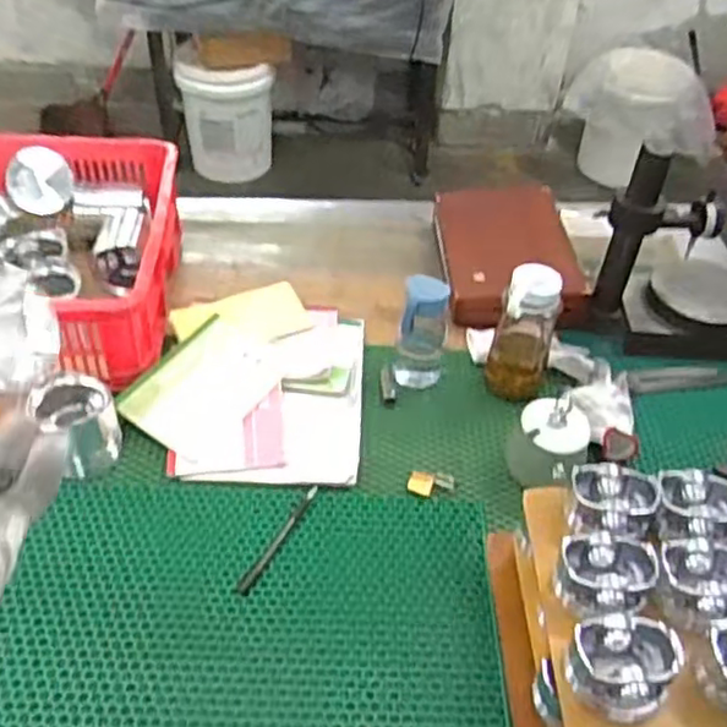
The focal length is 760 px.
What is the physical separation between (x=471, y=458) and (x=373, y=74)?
5.941ft

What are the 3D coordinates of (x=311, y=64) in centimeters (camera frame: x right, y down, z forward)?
(-16.6, -95.2, 243.4)

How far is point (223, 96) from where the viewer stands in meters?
2.245

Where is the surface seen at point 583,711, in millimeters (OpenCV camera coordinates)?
(173, 275, 603)

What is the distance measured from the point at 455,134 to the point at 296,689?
2109 mm

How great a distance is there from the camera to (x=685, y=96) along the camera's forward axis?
214.9 centimetres

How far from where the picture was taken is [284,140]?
103.71 inches

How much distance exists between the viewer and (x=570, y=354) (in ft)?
3.434

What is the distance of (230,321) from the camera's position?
40.57 inches

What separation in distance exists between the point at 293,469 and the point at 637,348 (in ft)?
1.750

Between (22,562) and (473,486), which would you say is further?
(473,486)

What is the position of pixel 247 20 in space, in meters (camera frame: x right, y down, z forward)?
(-0.312, -0.926, 2.063)

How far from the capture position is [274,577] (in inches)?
31.89

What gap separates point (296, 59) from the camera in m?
2.445

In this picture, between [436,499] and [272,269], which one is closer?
[436,499]

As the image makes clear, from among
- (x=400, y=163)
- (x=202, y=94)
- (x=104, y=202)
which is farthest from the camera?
(x=400, y=163)

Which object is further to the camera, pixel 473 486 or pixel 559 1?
pixel 559 1

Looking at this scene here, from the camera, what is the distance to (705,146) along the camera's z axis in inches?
86.22

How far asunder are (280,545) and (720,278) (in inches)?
27.46

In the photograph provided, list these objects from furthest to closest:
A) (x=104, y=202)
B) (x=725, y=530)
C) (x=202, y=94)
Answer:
1. (x=202, y=94)
2. (x=104, y=202)
3. (x=725, y=530)

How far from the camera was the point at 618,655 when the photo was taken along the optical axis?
2.059ft

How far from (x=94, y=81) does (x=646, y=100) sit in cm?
177.4

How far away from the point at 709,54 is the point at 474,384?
2.085 m
